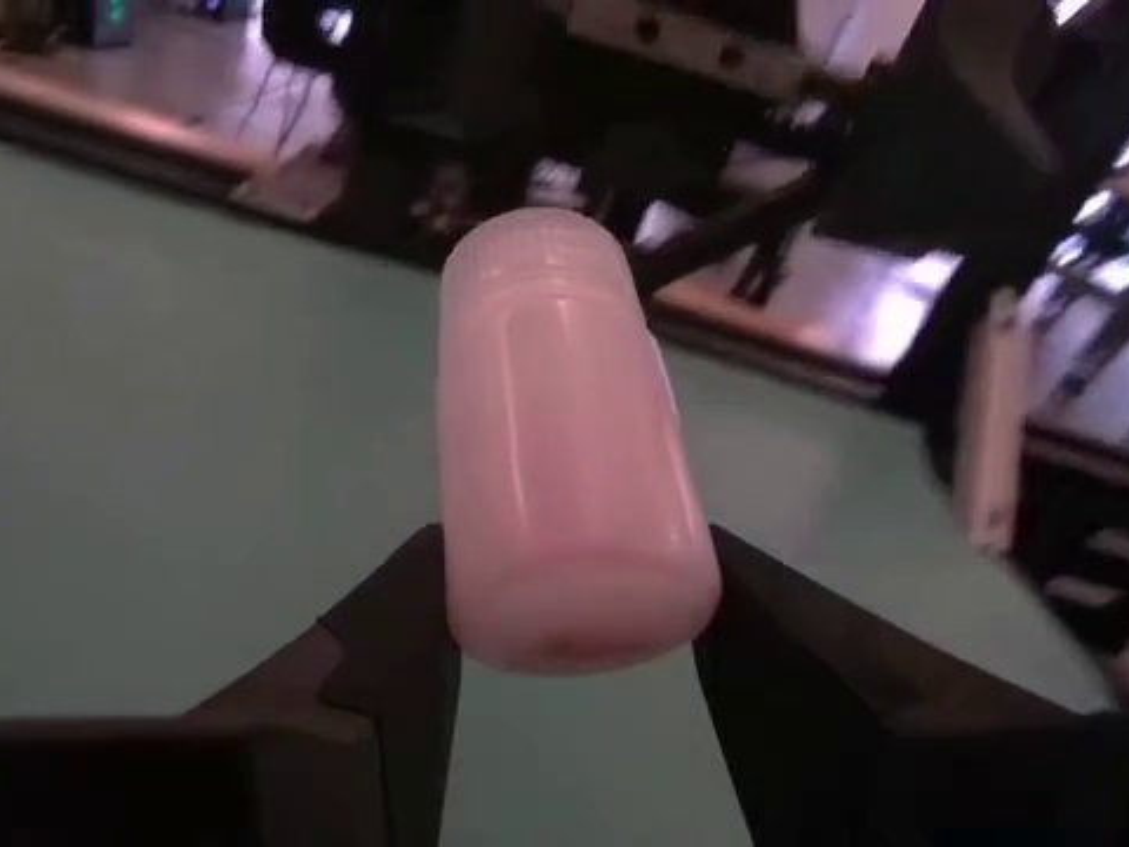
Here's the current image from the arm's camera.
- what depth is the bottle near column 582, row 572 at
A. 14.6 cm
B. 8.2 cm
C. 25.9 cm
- B.
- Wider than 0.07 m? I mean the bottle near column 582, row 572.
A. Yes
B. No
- B.
